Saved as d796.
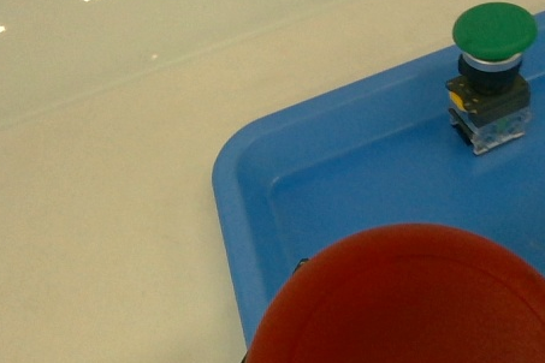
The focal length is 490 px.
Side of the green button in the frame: right.
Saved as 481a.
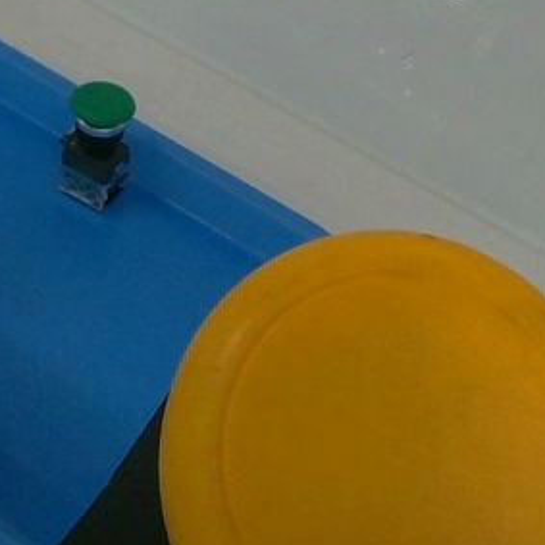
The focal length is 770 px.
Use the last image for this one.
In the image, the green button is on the left.
